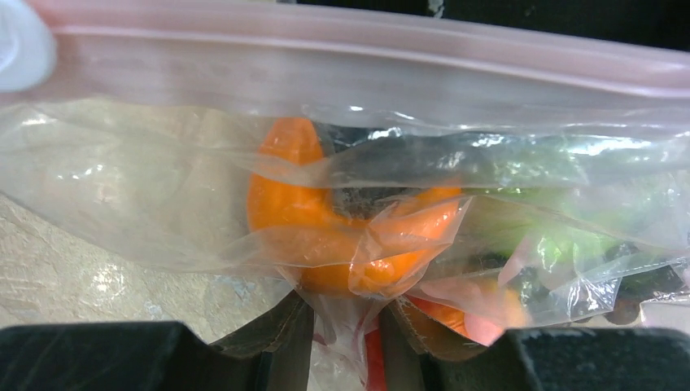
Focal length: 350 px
Q: closer to camera: the spot at pixel (609, 81) or the spot at pixel (7, 292)?
A: the spot at pixel (609, 81)
Q: How big is the depth gap between the spot at pixel (117, 314) and the spot at pixel (347, 212), in centimetres?
A: 6.3 cm
Q: Say the depth of the spot at pixel (9, 166). I need it in centimetres.
A: 13.4 cm
Q: Say the depth of the spot at pixel (73, 314). I need it in centimetres.
A: 14.8 cm
Q: How far is the spot at pixel (152, 247) from me, looking through this camera, in centimetres?
A: 15.3 cm
